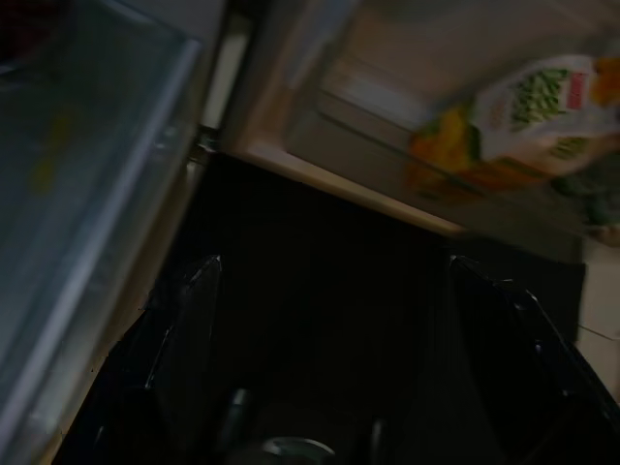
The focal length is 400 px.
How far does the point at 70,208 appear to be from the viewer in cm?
25.2

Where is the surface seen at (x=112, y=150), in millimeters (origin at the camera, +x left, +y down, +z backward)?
(134, -54, -263)

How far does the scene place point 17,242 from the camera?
239 mm

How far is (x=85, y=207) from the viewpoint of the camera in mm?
255

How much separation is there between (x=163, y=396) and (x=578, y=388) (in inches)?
2.76

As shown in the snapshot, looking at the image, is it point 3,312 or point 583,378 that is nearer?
point 583,378

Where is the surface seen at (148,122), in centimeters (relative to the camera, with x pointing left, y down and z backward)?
(11.1, -7.4, -26.6)

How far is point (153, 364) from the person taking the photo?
6.7 cm

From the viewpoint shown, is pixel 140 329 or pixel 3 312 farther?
pixel 3 312

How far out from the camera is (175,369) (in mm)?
74

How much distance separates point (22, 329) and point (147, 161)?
130mm

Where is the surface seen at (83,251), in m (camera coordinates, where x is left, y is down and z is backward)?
(0.149, 0.013, -0.255)

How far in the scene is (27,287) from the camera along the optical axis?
24.1 cm

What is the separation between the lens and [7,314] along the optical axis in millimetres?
239

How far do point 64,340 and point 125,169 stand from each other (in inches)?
4.72

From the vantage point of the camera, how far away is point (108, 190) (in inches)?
10.27

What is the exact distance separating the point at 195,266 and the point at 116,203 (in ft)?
0.66

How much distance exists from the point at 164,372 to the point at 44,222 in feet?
0.75

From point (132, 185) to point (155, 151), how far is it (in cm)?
2.8

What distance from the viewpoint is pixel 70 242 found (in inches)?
9.88
